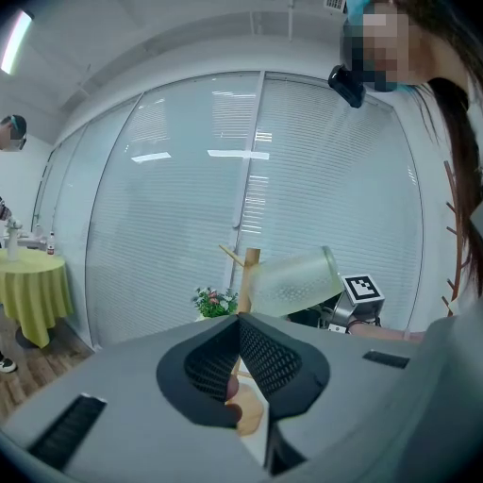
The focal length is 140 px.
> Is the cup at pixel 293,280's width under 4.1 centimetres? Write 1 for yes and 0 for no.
0
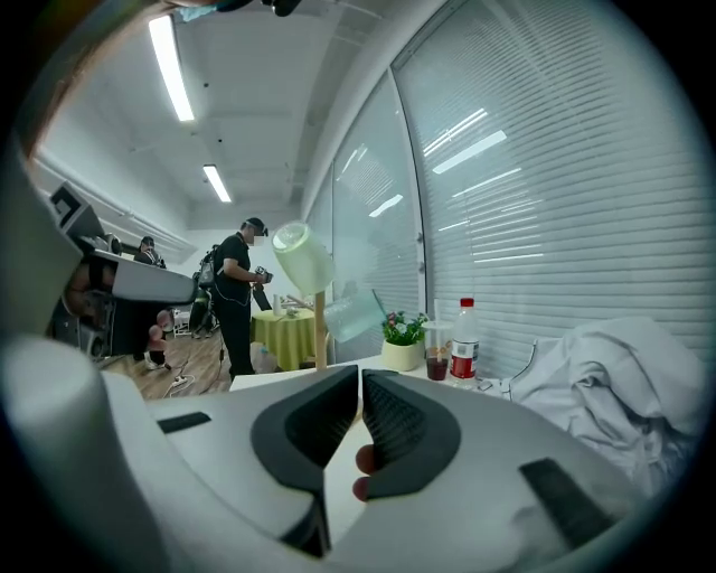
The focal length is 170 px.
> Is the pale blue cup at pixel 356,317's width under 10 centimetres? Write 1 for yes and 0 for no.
1
